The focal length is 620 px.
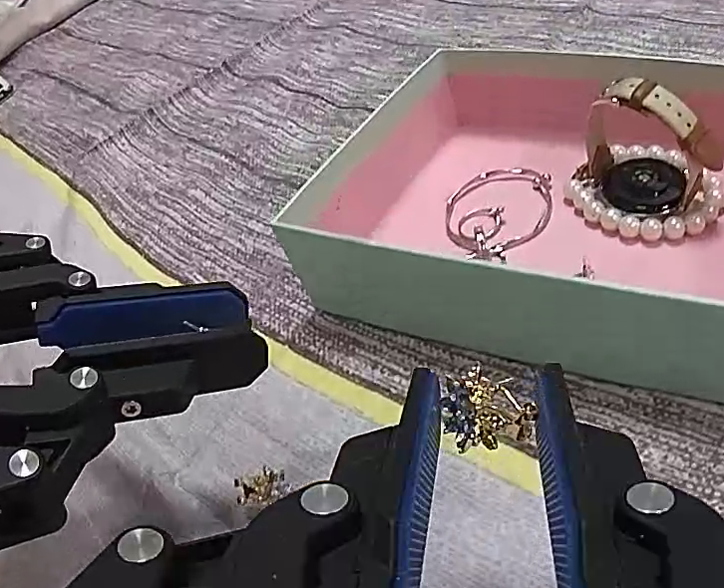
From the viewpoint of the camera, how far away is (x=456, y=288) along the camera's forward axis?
19.8 cm

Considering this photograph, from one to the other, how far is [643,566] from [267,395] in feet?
0.61

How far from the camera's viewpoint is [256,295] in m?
0.28

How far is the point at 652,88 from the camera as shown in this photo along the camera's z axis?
0.21 m

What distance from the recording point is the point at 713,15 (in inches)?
13.25

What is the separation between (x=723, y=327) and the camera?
0.15m

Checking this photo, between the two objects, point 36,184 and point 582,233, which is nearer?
point 582,233

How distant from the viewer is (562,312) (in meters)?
0.18

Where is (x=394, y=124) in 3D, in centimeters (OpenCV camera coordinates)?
(1.4, -8.1, 28.4)

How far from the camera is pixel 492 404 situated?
5.48 inches

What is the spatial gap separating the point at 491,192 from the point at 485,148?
0.118ft

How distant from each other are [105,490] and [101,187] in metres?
0.21

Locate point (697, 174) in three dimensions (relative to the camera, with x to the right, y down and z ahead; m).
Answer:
(0.134, -0.047, 0.217)

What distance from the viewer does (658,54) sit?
0.32 m

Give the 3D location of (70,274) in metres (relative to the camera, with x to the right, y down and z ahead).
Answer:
(-0.082, -0.003, 0.157)

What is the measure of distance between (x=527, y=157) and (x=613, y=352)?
0.14m

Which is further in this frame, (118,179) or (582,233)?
(118,179)

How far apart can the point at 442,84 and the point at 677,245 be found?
0.15 meters

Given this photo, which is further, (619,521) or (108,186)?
(108,186)

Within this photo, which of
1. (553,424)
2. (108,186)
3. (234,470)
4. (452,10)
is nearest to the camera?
(553,424)

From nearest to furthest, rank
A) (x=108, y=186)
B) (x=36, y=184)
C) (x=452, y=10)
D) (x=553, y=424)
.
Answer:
1. (x=553, y=424)
2. (x=108, y=186)
3. (x=36, y=184)
4. (x=452, y=10)

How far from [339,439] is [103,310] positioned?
0.322 ft

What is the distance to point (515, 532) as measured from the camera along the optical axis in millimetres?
169
